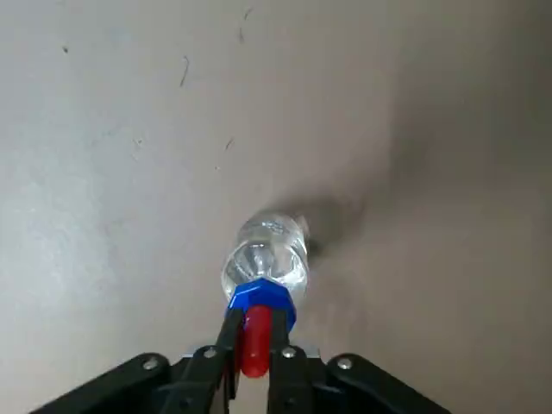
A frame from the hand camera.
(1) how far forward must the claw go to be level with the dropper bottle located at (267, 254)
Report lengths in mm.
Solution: Still 54 millimeters.
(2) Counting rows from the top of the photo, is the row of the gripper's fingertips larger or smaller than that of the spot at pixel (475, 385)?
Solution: The row number is smaller for the gripper's fingertips.
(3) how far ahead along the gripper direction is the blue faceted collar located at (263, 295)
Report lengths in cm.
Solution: Close to 0.9 centimeters.
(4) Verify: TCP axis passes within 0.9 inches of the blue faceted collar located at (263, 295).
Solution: Yes
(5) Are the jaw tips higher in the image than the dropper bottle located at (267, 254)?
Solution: No.
